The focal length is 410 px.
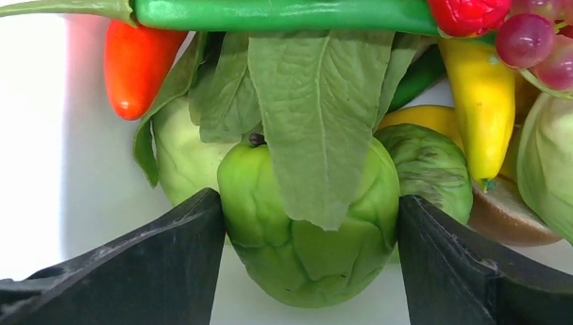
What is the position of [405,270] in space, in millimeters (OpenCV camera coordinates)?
(39, 35, 130)

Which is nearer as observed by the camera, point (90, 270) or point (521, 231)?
point (90, 270)

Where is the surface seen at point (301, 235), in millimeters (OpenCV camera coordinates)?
(5, 22, 123)

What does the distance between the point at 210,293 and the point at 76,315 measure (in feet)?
0.239

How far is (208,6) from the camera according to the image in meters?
0.132

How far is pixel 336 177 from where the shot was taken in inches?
4.90

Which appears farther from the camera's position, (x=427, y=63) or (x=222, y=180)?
(x=427, y=63)

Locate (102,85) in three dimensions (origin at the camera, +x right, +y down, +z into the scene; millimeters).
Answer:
(-65, -28, 149)

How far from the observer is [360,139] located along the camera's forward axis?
13.2cm

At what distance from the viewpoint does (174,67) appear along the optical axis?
0.154 meters

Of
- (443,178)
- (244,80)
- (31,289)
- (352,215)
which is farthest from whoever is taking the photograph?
(443,178)

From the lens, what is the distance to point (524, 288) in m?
0.058

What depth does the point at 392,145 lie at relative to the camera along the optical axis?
19.4 centimetres

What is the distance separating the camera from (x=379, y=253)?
129 mm

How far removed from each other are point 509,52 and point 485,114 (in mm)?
51

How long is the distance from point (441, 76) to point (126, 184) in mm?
203

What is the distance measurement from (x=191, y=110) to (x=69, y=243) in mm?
68

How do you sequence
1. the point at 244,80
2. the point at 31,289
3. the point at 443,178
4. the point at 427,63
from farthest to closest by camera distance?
the point at 427,63 > the point at 443,178 > the point at 244,80 > the point at 31,289

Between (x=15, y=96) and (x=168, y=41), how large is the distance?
0.164 ft

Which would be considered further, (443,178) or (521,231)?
(521,231)

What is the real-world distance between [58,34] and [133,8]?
0.026m

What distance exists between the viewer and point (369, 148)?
0.429 ft

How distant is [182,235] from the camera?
103 millimetres
